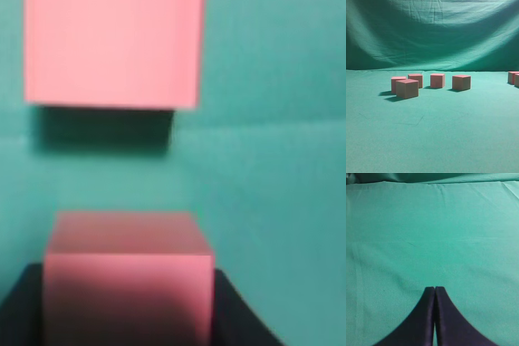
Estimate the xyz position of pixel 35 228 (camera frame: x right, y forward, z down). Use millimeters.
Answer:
(-32, 126, 13)

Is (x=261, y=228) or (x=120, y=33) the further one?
(x=261, y=228)

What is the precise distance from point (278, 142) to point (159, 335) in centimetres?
5.4

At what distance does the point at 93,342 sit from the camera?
0.098 m

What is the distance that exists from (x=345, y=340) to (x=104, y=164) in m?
0.074

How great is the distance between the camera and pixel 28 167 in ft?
0.403

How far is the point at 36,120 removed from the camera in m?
0.121

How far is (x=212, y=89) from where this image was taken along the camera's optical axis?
0.124 meters

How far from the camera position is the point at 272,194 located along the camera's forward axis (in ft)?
0.433

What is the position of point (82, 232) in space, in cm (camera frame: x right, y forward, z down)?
(-1.8, 10.8, 1.2)

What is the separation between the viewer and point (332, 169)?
0.132 metres

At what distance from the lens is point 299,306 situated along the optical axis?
0.139 metres

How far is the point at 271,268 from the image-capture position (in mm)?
136

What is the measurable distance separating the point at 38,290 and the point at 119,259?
1.9 cm

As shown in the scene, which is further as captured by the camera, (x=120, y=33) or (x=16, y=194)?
(x=16, y=194)

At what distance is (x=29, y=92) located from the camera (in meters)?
0.092

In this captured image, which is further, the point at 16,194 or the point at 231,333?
the point at 16,194

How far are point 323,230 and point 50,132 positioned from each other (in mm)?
68

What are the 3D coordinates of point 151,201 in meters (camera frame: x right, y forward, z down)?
(-0.005, 0.129, 0.007)

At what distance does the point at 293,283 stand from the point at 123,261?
57mm

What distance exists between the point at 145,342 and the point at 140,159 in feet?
0.140
